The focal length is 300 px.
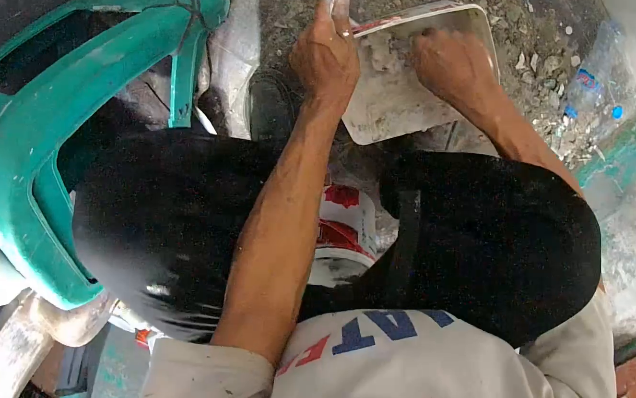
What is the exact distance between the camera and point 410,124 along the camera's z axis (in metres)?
0.428

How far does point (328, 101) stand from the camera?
33.4 centimetres

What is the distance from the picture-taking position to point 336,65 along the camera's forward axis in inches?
12.42

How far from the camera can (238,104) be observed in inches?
22.12

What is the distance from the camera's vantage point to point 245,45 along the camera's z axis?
471mm

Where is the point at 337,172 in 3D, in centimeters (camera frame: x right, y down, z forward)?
(4.6, -6.1, 67.8)

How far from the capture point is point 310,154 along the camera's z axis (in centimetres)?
32.1

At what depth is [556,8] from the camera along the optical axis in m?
0.316

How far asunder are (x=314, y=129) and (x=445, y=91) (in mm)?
161

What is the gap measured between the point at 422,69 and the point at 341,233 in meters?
0.361

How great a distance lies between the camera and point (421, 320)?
0.207 meters

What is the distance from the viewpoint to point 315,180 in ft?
1.069

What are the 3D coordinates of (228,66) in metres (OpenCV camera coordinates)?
(-0.175, -0.247, 0.505)

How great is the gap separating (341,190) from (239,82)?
33.0cm

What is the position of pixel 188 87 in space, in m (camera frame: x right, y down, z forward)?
(-0.218, -0.178, 0.428)

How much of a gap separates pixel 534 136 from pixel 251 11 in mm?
473

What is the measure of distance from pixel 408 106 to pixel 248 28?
0.313 m
